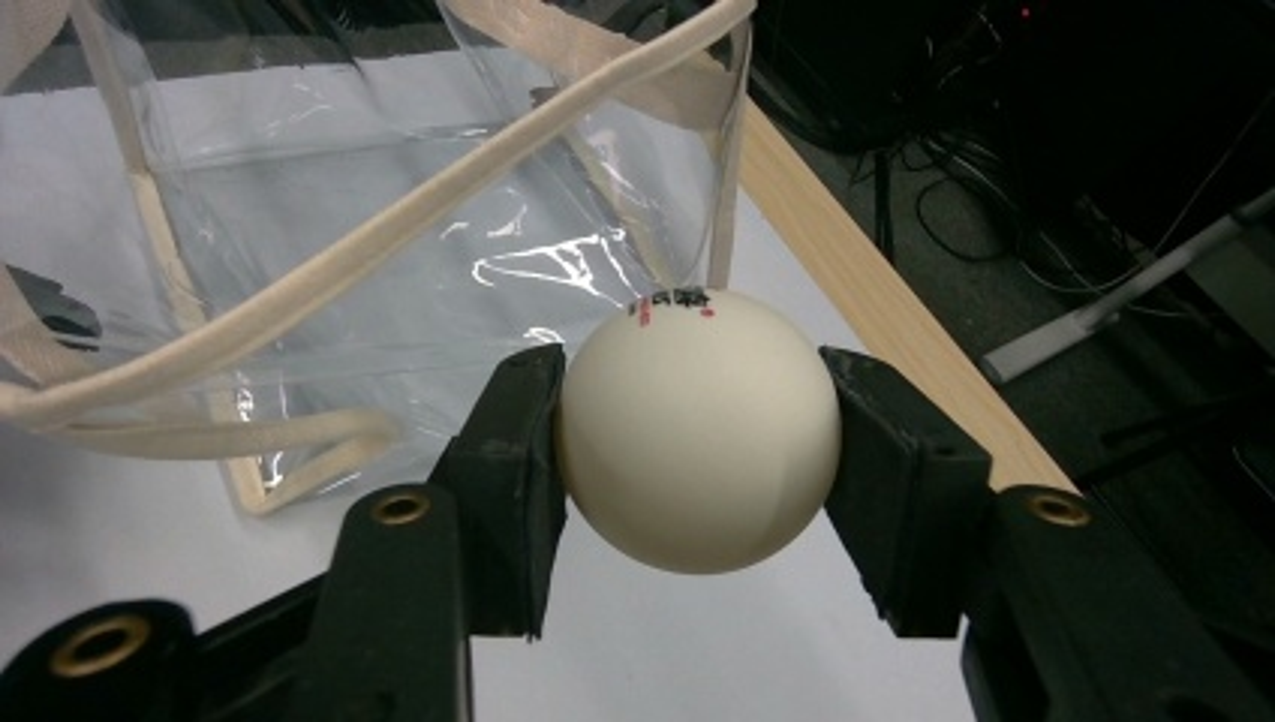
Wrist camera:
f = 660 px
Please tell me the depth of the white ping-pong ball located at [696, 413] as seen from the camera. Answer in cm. I'd estimate 8.0cm.
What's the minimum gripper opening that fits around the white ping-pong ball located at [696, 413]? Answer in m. About 0.037m across.
